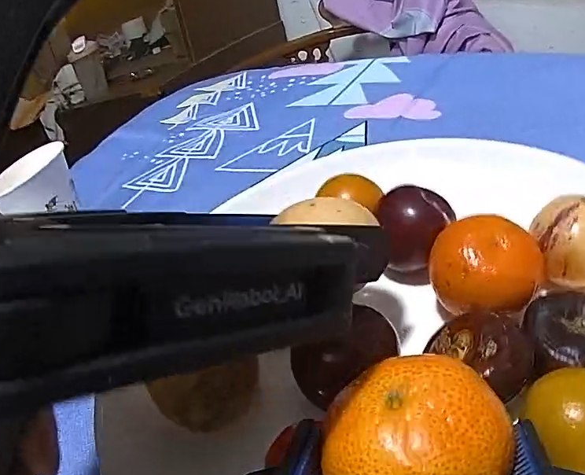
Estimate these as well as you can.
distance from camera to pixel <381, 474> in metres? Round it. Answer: Roughly 0.09 m.
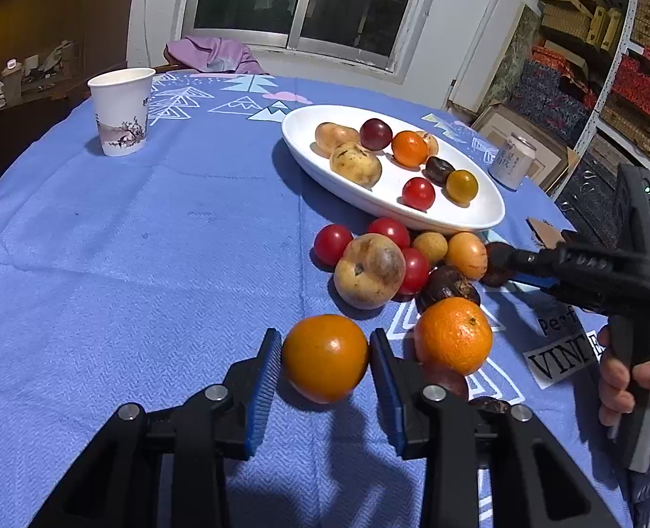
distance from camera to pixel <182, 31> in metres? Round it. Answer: Roughly 0.99 m.
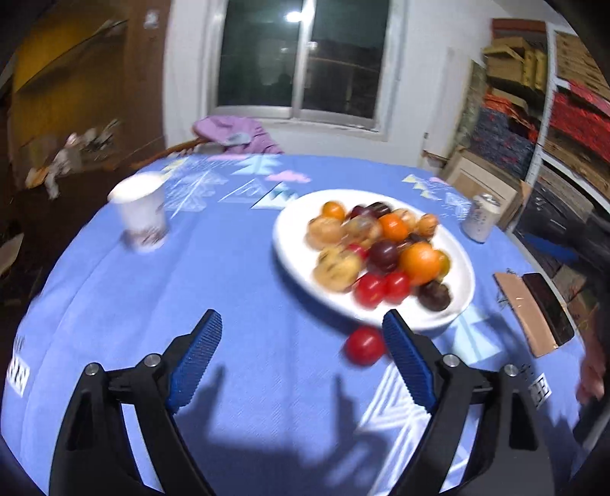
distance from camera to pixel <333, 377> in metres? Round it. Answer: Roughly 0.17 m.
